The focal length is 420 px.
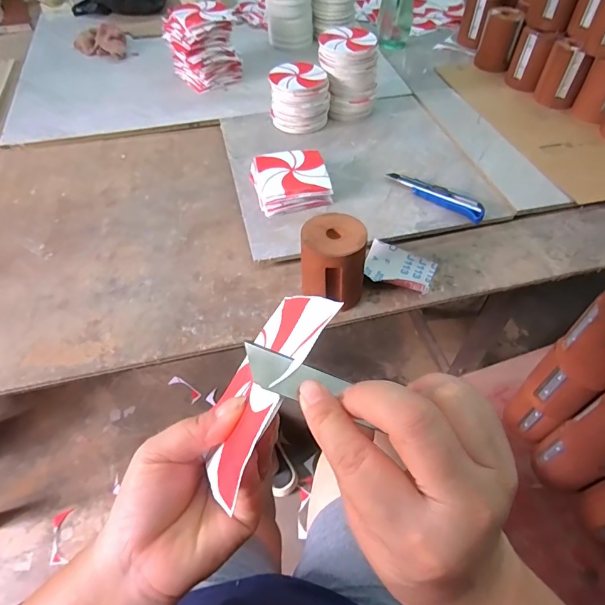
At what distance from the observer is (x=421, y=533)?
139 mm

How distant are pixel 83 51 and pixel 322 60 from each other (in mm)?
595

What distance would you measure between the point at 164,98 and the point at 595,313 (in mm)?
867

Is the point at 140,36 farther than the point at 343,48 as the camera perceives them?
Yes

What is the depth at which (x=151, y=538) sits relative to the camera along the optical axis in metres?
0.199

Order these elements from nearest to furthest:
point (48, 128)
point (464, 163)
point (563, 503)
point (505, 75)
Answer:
point (563, 503), point (464, 163), point (48, 128), point (505, 75)

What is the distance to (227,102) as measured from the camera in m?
0.872

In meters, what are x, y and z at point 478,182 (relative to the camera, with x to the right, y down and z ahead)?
(0.286, -0.195, 0.684)

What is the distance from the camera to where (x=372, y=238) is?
0.601 meters

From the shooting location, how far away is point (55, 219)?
67.2 centimetres

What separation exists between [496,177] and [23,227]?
0.750m

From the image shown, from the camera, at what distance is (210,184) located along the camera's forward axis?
2.365ft

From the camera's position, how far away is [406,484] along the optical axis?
0.148 m

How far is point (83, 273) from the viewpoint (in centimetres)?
59.7

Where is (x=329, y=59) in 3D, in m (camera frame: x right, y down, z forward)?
(0.047, -0.418, 0.739)

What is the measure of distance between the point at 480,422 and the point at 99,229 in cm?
64.6

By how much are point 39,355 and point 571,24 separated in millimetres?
1043

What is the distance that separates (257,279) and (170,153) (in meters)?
0.361

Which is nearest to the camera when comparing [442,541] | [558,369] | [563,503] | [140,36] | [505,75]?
[442,541]

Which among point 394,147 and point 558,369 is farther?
point 394,147

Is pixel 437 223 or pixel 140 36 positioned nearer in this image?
pixel 437 223

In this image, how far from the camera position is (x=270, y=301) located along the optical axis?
55.5 cm

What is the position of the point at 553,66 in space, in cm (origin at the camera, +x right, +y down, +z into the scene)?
(47.6, -44.6, 79.9)
